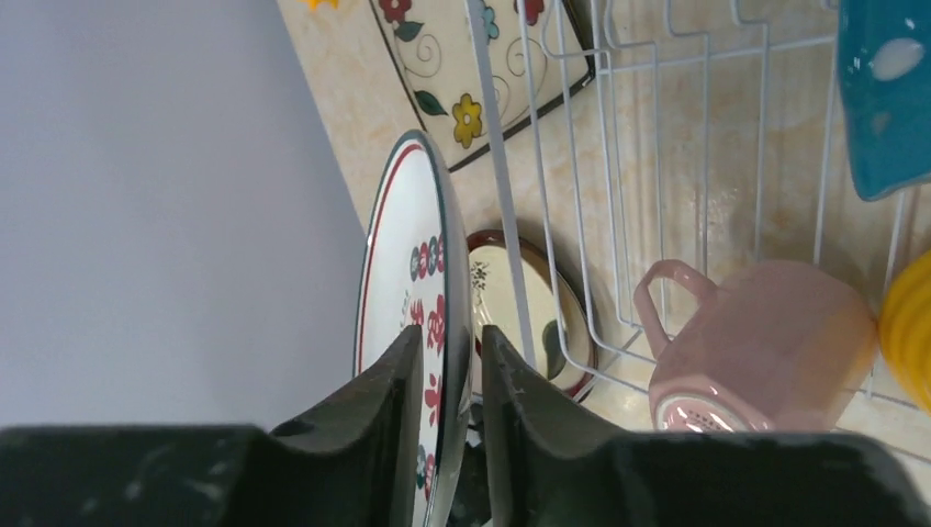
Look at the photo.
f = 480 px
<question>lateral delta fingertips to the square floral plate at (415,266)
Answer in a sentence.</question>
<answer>In the left-right direction, the square floral plate at (415,266) is displaced from the claw by 0.020 meters to the left.</answer>
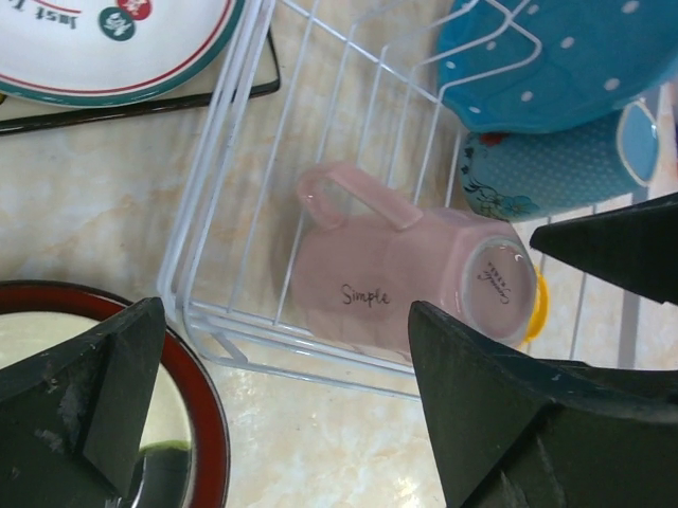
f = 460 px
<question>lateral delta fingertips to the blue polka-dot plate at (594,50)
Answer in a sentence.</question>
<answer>In the left-right direction, the blue polka-dot plate at (594,50) is displaced from the claw by 0.184 meters to the right.</answer>
